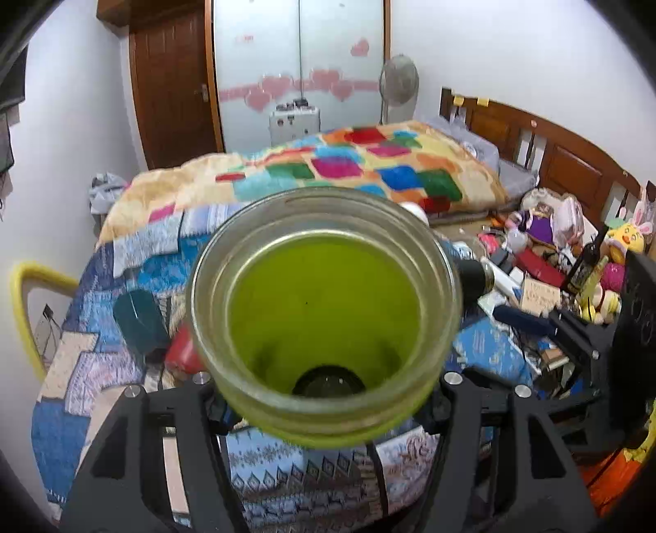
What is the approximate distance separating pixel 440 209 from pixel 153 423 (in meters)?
0.890

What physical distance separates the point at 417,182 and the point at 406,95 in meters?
1.258

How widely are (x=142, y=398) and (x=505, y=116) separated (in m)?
1.600

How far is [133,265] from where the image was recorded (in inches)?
19.50

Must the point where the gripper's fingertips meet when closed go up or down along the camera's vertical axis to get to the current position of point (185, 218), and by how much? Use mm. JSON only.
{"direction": "up", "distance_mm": 146}

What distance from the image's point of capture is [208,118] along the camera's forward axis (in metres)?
2.052

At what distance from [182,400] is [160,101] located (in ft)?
9.487

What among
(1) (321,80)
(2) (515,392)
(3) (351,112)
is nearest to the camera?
(2) (515,392)

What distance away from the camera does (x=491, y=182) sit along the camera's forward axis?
85.0 cm

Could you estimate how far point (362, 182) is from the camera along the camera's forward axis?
75.6 cm

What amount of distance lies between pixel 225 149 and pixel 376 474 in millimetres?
2230

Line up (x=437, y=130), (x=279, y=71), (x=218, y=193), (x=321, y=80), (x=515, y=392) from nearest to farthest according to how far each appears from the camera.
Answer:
(x=515, y=392) < (x=218, y=193) < (x=437, y=130) < (x=279, y=71) < (x=321, y=80)

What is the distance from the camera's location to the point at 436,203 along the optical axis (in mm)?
774

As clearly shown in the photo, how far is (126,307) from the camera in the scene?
0.243m

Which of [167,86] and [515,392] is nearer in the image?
[515,392]

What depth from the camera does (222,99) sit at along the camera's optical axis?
156.0cm

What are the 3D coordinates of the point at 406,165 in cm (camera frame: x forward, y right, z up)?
(84.5, 28.7, 36.1)

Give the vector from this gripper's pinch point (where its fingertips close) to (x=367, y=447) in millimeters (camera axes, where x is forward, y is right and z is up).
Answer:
(57, 36, -136)

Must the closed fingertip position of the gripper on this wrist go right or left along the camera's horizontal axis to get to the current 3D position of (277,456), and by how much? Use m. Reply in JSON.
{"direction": "left", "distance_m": 0.046}

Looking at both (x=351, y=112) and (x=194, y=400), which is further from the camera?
(x=351, y=112)

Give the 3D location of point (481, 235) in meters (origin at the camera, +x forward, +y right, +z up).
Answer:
(0.770, 0.538, 0.101)

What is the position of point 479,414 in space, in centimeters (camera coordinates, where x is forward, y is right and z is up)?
(5.5, 4.5, -4.4)

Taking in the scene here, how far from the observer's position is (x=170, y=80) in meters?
1.624

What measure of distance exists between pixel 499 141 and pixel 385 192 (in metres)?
0.976

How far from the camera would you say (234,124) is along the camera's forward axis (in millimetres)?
1735

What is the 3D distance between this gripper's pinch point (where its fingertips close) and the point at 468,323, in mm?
257

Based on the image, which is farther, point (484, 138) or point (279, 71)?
point (279, 71)
